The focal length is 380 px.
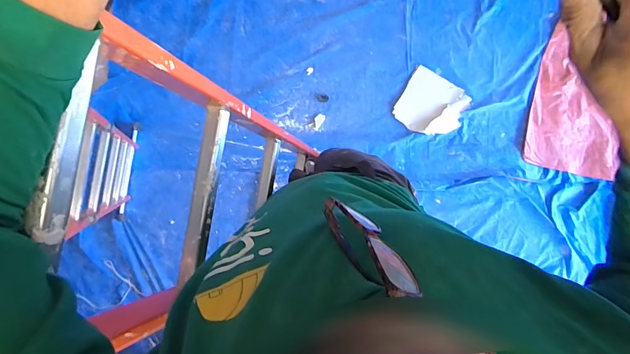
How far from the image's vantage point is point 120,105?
7.163ft

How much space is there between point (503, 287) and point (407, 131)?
2.090 meters

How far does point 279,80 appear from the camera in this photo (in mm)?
2367

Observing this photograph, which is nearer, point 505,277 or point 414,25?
point 505,277

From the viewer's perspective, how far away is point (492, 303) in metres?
0.279

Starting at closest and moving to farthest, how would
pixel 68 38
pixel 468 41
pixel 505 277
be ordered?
pixel 68 38
pixel 505 277
pixel 468 41

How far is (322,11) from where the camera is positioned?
7.919ft

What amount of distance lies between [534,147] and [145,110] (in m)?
2.405

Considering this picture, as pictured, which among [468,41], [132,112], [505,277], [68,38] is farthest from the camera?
[468,41]

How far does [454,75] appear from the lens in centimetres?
240.7

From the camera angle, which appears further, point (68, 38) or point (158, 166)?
point (158, 166)

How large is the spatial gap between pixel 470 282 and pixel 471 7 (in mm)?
2656

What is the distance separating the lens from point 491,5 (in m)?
2.494

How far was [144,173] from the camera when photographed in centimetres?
225.5

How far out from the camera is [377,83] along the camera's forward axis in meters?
2.371

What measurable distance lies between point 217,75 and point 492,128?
1.741 meters

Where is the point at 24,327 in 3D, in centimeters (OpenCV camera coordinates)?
(-16.9, 8.7, 22.0)

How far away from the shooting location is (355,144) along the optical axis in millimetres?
2350

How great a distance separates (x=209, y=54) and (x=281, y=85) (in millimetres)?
481

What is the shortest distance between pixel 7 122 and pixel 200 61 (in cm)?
222.6

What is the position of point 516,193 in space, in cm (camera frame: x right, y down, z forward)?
(125.2, 10.5, 235.3)

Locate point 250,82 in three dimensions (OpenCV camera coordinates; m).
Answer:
(-0.400, -0.582, 2.341)
